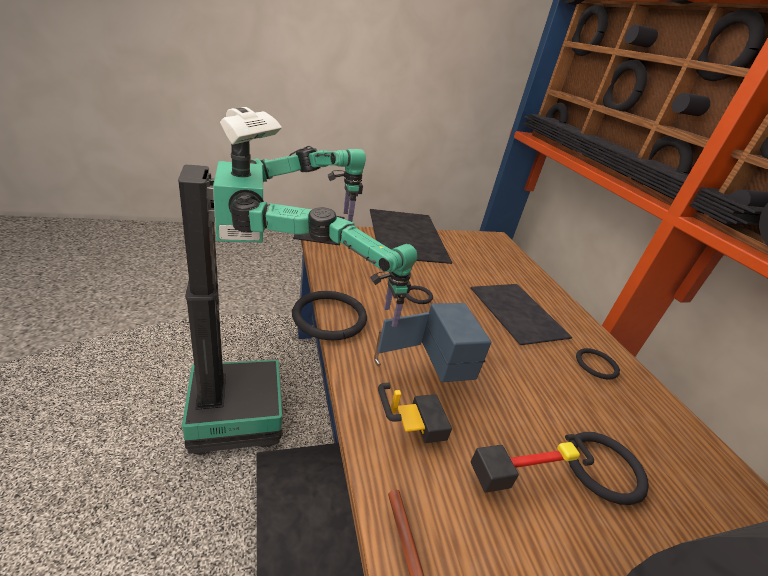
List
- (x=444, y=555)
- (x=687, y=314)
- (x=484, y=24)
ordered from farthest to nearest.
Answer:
(x=484, y=24) > (x=687, y=314) > (x=444, y=555)

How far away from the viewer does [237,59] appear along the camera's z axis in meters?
3.24

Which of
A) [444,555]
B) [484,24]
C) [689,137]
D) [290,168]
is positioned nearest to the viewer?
[444,555]

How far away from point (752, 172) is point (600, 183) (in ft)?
2.51

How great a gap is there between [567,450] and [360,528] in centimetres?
64.2

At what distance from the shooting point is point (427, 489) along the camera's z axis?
1166mm

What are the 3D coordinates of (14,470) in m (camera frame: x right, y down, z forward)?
(-1.606, 0.793, 1.787)

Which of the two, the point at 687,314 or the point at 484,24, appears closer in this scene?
the point at 687,314

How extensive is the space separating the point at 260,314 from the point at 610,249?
283.5cm

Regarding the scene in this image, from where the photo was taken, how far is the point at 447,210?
4512 mm

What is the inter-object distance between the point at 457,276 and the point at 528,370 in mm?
704

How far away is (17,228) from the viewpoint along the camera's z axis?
332.7 centimetres

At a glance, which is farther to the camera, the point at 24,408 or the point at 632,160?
the point at 632,160

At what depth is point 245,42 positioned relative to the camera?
125.75 inches

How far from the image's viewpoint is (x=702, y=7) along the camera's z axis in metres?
2.15

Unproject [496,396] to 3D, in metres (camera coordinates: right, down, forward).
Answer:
(0.415, 0.400, 1.515)

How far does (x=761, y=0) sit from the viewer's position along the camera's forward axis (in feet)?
5.95

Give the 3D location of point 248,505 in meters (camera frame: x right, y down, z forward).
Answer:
(-0.602, 0.966, 1.826)

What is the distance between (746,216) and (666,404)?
1049 millimetres

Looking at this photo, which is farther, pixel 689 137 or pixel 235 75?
pixel 235 75

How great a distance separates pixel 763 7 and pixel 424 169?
2652 mm

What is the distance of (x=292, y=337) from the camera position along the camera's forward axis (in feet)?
9.14

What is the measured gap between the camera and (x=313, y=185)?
13.041 feet
